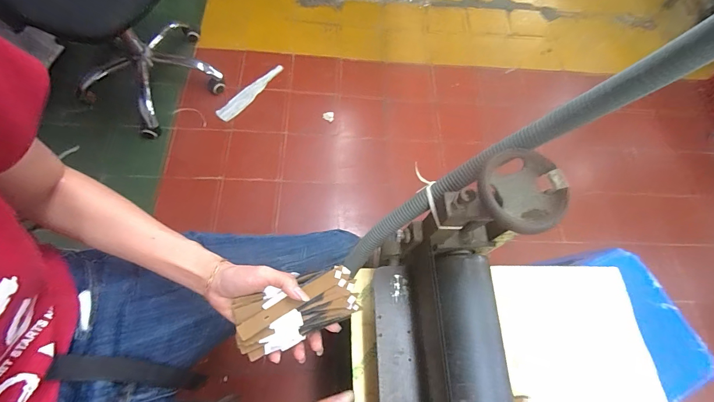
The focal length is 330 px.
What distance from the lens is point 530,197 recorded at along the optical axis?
1.020 feet

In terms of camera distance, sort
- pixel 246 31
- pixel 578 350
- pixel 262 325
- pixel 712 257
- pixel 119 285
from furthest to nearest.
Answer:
pixel 246 31 → pixel 712 257 → pixel 578 350 → pixel 119 285 → pixel 262 325

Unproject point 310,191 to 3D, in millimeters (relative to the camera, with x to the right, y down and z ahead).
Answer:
(-164, -32, 1163)

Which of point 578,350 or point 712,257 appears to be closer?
point 578,350

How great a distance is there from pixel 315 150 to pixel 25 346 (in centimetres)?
99.4

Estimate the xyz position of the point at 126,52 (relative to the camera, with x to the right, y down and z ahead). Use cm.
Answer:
(-77.8, -50.1, 112.1)

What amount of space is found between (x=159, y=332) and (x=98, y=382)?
0.243 ft

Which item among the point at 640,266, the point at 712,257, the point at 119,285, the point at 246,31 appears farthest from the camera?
the point at 246,31

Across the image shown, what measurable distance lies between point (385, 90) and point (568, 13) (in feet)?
3.02

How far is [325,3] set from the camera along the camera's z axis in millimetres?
1479

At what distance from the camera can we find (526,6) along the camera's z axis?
4.919ft

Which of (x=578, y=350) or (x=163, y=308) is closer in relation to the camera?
(x=163, y=308)

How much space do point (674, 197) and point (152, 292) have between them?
162.6cm

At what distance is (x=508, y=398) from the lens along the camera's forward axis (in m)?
0.37

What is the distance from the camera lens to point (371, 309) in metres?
0.54

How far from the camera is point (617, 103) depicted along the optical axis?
25.3cm

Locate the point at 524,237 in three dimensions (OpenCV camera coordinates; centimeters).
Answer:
(56.0, 12.4, 111.0)

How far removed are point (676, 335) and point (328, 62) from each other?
4.291 feet

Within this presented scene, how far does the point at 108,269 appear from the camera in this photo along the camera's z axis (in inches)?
15.99

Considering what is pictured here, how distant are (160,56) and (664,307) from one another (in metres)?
1.53

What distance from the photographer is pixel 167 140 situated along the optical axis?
1.19m

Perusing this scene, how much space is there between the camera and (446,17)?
4.835 ft

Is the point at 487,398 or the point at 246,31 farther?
the point at 246,31
